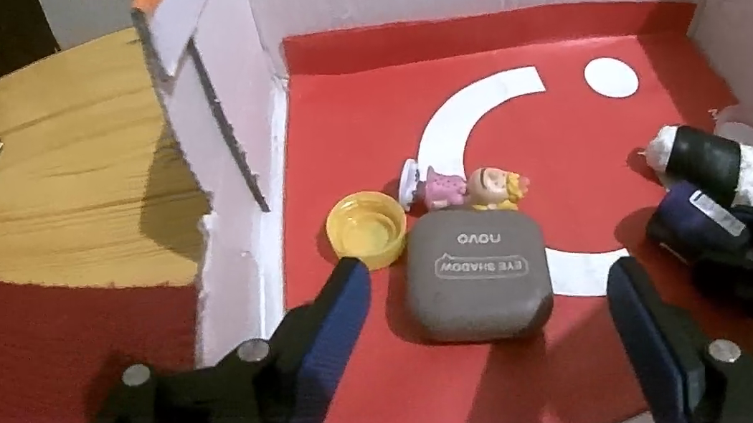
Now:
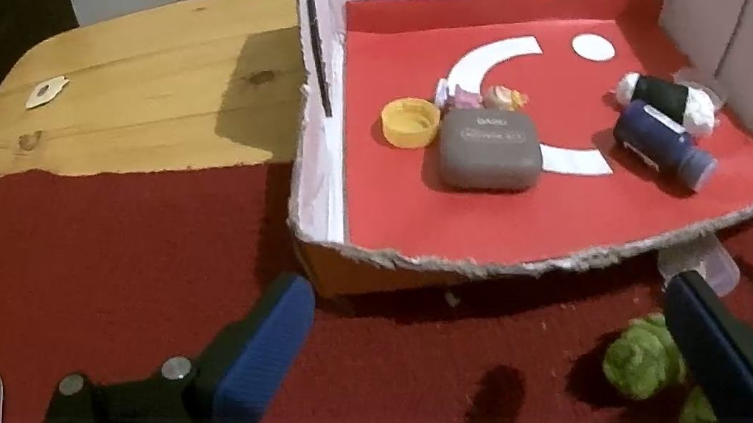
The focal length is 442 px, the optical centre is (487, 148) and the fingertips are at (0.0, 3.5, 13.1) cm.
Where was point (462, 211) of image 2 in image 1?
[442, 376]
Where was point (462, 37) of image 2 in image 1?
[441, 73]
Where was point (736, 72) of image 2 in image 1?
out of view
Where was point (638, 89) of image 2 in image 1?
[677, 152]
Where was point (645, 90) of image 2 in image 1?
[685, 153]
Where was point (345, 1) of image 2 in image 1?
[281, 38]
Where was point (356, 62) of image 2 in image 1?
[302, 120]
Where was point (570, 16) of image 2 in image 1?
[579, 34]
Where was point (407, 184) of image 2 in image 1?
[367, 329]
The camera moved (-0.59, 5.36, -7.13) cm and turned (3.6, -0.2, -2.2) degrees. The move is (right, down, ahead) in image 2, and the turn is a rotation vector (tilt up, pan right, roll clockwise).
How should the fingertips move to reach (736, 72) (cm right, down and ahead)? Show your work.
In image 1: out of view, so can't triangulate
Depth by eye ≈ 27.8 cm
Right of the camera ≈ 17.9 cm
Down from the camera ≈ -5.4 cm
Offset = (right, down, depth) - fingertips = (17.9, -5.4, 27.8) - (0.0, 3.5, 13.1) = (17.9, -8.9, 14.7) cm
Is that point where the fingertips would close? no
